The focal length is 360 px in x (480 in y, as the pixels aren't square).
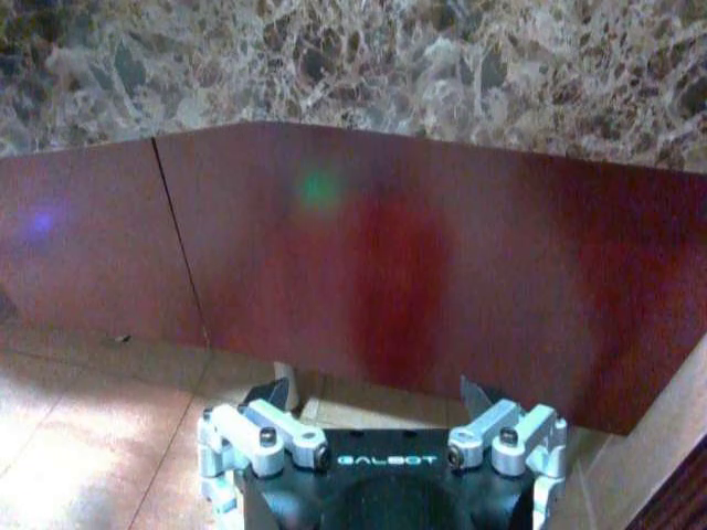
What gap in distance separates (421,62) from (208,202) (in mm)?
343

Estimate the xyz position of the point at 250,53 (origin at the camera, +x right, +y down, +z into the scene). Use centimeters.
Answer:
(-10.8, -16.6, 36.1)

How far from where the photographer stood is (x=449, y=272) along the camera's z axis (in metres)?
0.519

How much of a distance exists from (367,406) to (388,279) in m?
0.398

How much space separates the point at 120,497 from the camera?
0.719 metres

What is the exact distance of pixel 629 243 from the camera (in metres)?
0.451

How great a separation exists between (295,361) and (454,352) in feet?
0.954

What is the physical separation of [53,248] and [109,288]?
10.2cm

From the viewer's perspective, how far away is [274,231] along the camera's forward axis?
53.7 cm

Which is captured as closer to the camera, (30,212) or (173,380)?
(30,212)

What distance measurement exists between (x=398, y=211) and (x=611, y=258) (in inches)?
11.03

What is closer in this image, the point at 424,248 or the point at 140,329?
the point at 424,248

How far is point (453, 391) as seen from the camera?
642 millimetres

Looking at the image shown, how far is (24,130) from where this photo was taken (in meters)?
0.342

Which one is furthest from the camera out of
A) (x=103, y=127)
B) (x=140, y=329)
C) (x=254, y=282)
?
(x=140, y=329)

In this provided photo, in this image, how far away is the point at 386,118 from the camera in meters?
0.388

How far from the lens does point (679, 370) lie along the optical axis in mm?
541

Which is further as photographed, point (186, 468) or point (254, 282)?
point (186, 468)

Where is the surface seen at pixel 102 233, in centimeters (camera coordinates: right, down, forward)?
(-42.4, -5.1, 59.5)

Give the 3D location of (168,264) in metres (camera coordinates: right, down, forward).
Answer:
(-0.316, -0.012, 0.602)

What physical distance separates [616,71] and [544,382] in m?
0.391

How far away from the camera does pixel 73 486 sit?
72.9 cm

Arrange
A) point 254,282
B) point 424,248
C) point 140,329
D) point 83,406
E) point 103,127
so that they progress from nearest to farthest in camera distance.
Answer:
point 103,127 < point 424,248 < point 254,282 < point 140,329 < point 83,406
